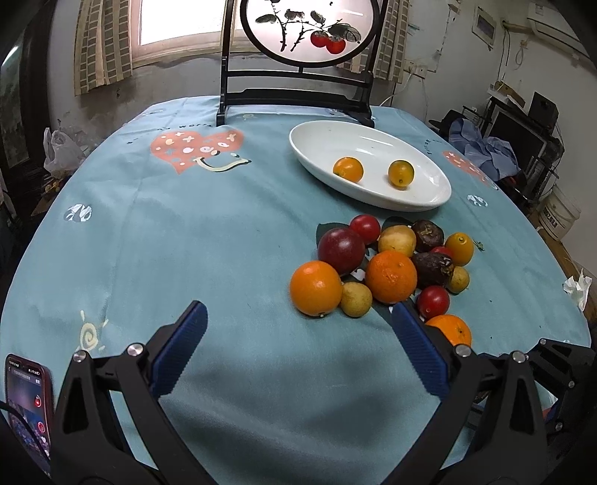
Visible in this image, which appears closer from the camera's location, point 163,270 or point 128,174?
point 163,270

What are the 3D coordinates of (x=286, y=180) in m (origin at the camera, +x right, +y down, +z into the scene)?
(-0.015, -0.069, 0.275)

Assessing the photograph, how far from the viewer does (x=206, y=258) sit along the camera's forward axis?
0.182 m

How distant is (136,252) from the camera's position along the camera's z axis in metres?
0.171

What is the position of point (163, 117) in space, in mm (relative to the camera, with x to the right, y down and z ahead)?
(-314, -278, 415)

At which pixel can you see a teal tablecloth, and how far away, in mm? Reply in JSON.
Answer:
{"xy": [193, 239], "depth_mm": 193}

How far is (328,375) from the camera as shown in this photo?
0.131m

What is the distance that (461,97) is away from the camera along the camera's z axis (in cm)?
102.0

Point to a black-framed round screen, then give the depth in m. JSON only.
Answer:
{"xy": [298, 56], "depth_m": 0.392}

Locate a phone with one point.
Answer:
(25, 407)

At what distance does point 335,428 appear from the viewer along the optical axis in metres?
0.105

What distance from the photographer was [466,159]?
18.85 inches

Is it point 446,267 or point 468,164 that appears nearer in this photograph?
point 446,267

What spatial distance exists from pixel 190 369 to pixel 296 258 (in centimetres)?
12.4

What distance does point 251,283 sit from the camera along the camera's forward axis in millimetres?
174

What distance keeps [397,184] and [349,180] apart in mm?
85

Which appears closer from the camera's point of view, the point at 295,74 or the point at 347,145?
the point at 347,145

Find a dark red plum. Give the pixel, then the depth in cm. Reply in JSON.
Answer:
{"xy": [341, 250], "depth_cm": 17.3}

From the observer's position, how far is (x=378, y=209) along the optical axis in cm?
26.2

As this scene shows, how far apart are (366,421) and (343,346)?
59 mm

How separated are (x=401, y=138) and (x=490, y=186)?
247mm

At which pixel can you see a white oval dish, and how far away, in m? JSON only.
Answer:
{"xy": [428, 193], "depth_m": 0.301}
